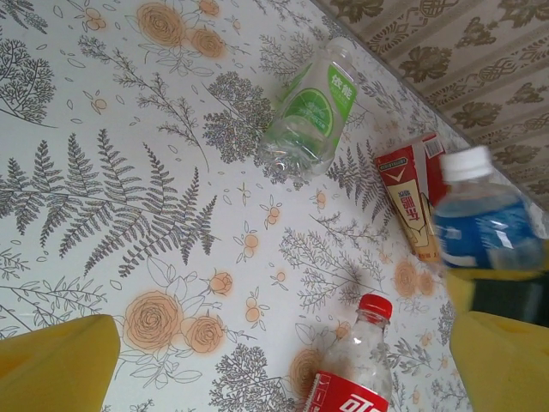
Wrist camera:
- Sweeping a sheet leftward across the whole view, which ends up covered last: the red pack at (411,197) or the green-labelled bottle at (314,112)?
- the green-labelled bottle
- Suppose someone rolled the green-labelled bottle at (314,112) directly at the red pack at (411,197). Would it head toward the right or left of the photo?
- right
